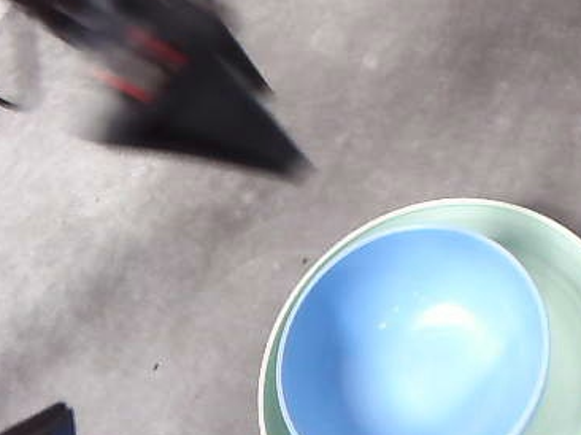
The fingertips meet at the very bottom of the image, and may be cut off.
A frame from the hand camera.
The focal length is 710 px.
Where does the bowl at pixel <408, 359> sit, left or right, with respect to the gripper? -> Right.
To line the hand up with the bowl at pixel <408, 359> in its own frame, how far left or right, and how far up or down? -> 4 centimetres right / 13 centimetres down.
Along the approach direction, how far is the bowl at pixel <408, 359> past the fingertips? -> 24 centimetres.
